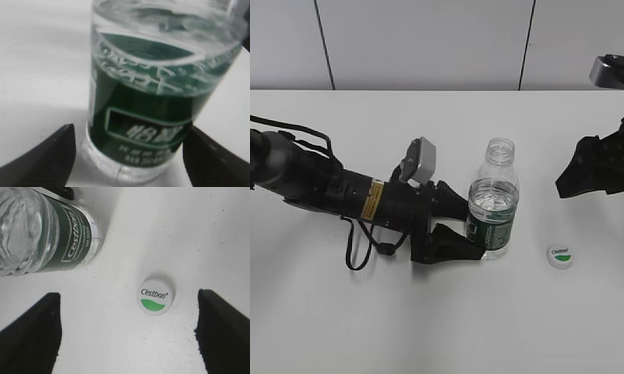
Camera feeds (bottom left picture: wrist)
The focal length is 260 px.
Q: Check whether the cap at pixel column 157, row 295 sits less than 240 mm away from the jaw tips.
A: Yes.
